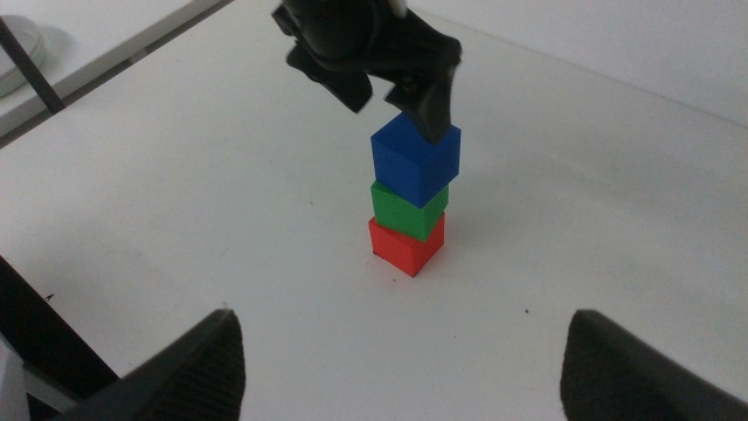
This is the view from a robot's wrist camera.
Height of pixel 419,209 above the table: 9.8 centimetres
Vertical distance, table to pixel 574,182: 0.0 centimetres
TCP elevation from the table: 32.3 centimetres
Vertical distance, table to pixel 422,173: 14.0 centimetres
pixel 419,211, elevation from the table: 9.2 centimetres
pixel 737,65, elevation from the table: 6.8 centimetres
